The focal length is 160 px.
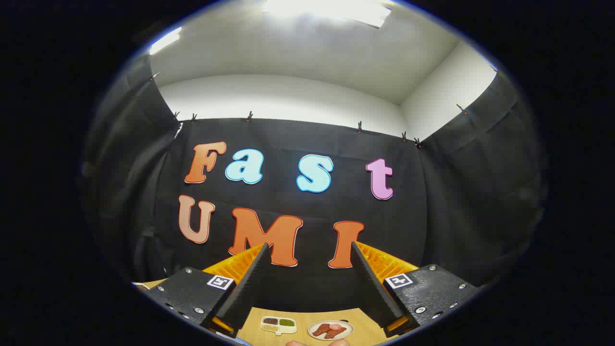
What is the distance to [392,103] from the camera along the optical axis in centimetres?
241.0

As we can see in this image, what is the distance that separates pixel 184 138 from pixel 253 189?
85.9 centimetres

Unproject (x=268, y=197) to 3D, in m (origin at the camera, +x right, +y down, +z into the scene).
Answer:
(-0.211, 0.103, 0.745)

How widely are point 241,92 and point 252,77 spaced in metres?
0.55

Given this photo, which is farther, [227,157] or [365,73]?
[365,73]

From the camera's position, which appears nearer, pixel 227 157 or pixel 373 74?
pixel 227 157

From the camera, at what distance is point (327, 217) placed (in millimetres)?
707

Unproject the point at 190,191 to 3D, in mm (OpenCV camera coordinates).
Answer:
(-765, 91, 776)

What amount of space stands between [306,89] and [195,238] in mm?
2623

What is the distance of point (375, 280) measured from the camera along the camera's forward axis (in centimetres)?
8.0

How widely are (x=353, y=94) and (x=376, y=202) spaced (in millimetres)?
2415

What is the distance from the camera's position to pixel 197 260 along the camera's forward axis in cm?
63.1

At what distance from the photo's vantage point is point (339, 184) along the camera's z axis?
0.80m

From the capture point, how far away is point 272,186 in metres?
0.78

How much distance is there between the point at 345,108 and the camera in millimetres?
2128

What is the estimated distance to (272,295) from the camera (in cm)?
55.3

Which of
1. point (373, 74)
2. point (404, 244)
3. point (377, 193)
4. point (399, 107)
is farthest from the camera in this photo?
point (399, 107)
